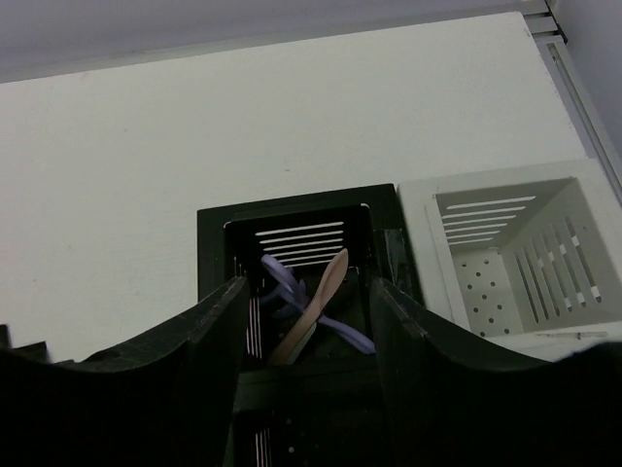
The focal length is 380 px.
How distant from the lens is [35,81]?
42.8 centimetres

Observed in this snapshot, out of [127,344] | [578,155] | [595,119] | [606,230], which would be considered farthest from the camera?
[595,119]

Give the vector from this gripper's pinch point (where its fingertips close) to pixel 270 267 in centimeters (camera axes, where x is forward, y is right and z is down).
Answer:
(6.0, -2.0, -0.2)

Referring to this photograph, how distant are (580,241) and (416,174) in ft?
0.551

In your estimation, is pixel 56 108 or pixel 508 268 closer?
pixel 508 268

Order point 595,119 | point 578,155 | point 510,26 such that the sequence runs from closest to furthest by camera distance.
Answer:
point 578,155 < point 595,119 < point 510,26

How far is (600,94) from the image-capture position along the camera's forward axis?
38.6 centimetres

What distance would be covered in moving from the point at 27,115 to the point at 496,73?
0.496m

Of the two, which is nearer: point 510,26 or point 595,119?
point 595,119

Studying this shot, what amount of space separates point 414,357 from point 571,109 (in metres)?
0.416

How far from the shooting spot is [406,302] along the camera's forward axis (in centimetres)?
11.2

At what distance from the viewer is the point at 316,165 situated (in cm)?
35.9

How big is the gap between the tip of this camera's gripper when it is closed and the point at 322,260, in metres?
0.108

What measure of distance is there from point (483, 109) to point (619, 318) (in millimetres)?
253

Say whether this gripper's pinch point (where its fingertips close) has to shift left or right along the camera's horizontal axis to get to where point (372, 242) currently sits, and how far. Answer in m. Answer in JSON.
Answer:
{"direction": "right", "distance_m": 0.033}

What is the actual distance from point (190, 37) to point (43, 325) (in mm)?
337

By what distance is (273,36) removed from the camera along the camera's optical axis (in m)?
0.435

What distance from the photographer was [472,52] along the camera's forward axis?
0.398 meters

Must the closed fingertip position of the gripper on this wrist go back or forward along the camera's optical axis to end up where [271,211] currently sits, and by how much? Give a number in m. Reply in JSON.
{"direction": "forward", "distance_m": 0.052}

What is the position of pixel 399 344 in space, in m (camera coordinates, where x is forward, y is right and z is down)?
(0.096, 0.023, 0.028)

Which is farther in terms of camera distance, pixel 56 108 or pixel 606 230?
pixel 56 108

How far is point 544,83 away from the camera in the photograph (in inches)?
14.82

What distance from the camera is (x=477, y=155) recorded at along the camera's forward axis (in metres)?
0.351

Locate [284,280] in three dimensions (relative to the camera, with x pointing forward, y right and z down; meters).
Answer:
(0.214, -0.013, 0.027)

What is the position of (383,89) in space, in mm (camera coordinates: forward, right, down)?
(388, 77, -145)

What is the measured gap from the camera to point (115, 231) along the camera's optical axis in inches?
13.70

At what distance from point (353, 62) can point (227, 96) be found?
137 mm
